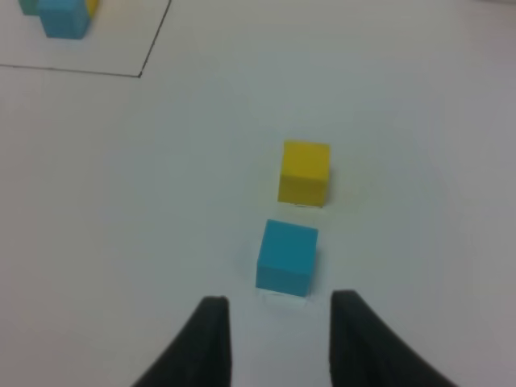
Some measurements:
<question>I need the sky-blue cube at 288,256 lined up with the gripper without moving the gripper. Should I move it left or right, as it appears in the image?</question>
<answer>Left</answer>
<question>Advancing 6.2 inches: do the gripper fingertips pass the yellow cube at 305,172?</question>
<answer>No</answer>
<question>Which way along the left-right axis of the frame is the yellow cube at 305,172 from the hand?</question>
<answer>Right</answer>
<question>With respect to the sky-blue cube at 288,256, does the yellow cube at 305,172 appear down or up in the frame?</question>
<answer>Up</answer>
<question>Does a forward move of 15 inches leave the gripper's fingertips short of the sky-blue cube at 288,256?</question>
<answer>No</answer>
